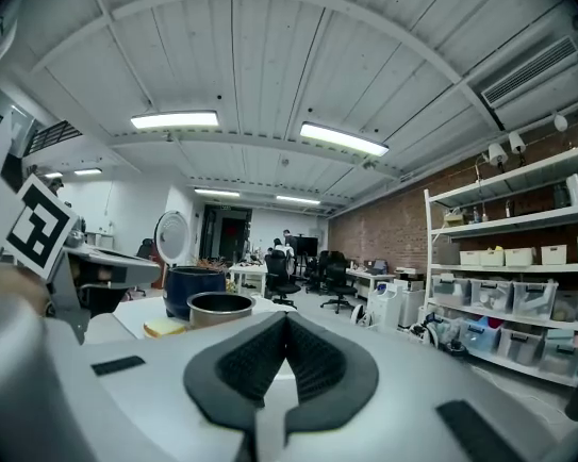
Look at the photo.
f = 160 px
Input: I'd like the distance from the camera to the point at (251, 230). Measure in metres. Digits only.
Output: 4.77
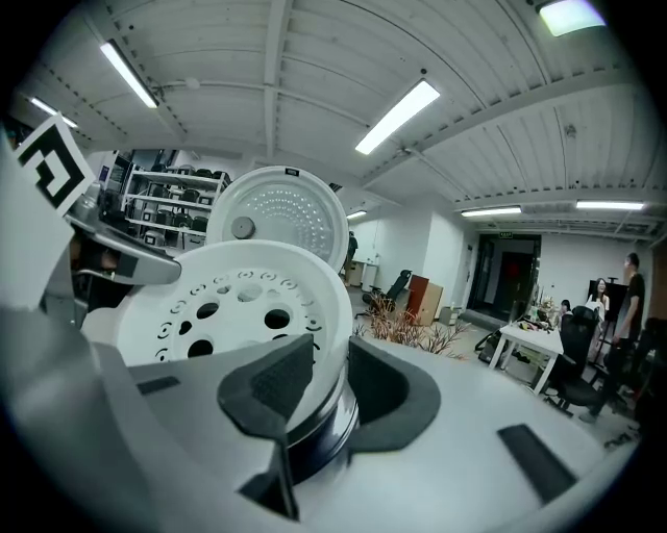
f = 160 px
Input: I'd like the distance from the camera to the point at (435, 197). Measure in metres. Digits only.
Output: 2.80
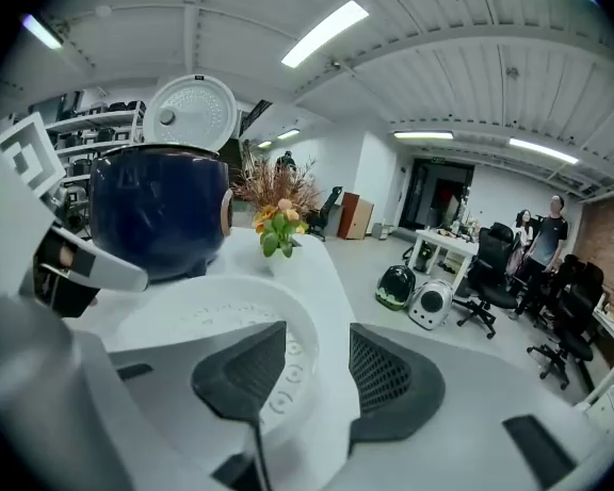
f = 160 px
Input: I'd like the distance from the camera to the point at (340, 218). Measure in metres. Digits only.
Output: 3.36
